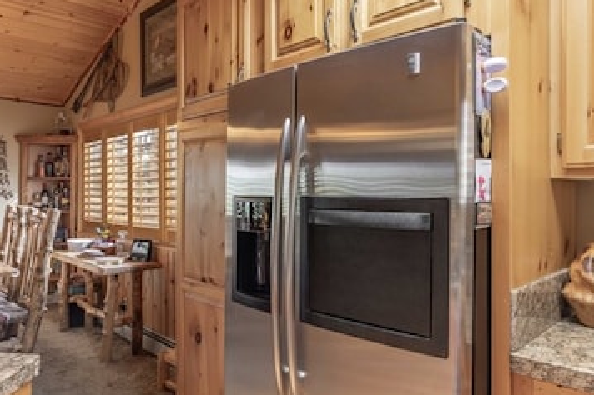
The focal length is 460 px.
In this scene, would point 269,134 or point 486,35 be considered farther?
point 269,134

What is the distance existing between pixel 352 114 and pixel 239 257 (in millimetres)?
697

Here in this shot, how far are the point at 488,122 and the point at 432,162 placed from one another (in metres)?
0.21

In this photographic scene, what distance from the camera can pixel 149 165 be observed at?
3932mm

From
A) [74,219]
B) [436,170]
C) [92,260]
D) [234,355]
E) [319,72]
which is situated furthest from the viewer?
[74,219]

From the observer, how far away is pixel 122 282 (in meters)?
4.12

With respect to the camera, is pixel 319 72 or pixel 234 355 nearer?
pixel 319 72

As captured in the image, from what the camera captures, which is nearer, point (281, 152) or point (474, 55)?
point (474, 55)

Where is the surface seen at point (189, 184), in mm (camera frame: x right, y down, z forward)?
(-515, -63, 2153)

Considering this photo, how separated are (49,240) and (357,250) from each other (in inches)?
90.1

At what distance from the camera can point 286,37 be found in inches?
67.6

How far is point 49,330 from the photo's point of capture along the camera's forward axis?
13.7 ft

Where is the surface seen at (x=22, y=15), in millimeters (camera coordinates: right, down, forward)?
(-2434, -1610, 3872)

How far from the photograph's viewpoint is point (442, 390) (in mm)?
1167

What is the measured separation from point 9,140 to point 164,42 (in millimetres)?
2589

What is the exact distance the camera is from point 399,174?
4.04 feet

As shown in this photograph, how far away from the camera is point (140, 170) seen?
4042 mm

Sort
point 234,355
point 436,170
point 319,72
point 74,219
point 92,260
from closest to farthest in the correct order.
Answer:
point 436,170 < point 319,72 < point 234,355 < point 92,260 < point 74,219

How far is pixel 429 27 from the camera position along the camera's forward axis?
134 cm

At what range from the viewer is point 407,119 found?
4.00 ft

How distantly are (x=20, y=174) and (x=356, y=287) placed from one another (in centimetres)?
508

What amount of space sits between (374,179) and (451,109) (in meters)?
0.26

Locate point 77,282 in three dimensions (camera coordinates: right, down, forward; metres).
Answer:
(-2.33, 0.90, 4.71)
